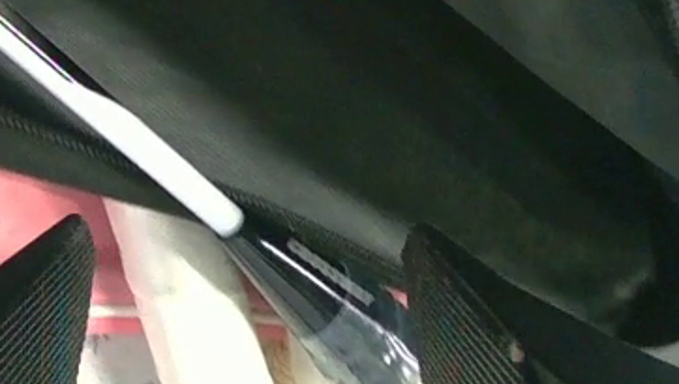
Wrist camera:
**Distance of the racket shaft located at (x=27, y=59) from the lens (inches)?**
Somewhere near 6.5 in.

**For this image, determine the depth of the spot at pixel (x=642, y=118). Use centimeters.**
Looks like 13.1 cm.

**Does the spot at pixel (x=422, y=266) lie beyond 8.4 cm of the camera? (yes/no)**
Yes.

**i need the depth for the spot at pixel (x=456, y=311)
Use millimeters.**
The depth is 114 mm.

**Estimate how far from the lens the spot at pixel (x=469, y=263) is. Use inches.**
The camera is 4.8 in from the spot at pixel (x=469, y=263).

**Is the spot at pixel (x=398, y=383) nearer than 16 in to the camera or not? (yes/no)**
Yes.

